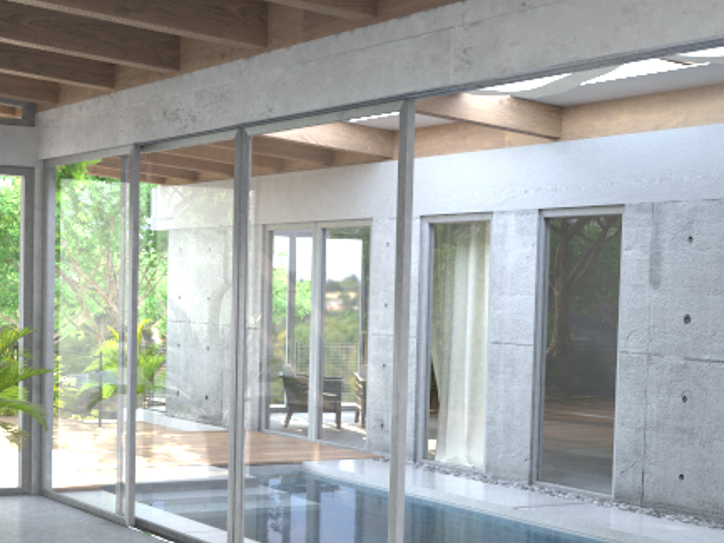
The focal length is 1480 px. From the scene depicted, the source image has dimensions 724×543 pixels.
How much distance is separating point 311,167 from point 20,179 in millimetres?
4216

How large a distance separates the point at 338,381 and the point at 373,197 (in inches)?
41.6

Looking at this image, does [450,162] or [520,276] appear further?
[450,162]

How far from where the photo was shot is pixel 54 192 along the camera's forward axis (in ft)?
38.9

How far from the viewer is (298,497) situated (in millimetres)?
8641

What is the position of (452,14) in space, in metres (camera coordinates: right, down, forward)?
(0.43, -1.22, 7.22)

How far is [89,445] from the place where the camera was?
11.1 m

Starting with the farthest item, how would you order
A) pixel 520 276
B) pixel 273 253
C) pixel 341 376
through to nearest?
pixel 520 276 → pixel 273 253 → pixel 341 376

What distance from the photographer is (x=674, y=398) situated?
11.9 metres

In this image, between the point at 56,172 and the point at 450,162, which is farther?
the point at 450,162

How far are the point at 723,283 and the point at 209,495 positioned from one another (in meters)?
4.41

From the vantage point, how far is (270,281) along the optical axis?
8998 millimetres

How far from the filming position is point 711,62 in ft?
33.8

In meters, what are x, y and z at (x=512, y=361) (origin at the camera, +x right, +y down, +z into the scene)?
(1.37, 0.83, 13.61)

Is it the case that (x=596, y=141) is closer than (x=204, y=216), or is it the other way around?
(x=204, y=216)

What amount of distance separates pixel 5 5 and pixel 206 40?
4.49 feet

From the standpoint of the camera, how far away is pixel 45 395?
39.2 feet

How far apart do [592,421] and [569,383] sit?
1.46 ft

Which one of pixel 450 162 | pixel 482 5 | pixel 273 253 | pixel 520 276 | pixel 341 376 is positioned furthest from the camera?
pixel 450 162

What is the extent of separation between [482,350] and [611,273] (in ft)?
6.20

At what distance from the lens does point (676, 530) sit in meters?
11.0

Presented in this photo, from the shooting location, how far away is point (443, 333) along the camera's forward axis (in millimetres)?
14645

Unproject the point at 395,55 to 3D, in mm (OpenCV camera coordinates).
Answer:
(165, -1088, 7655)
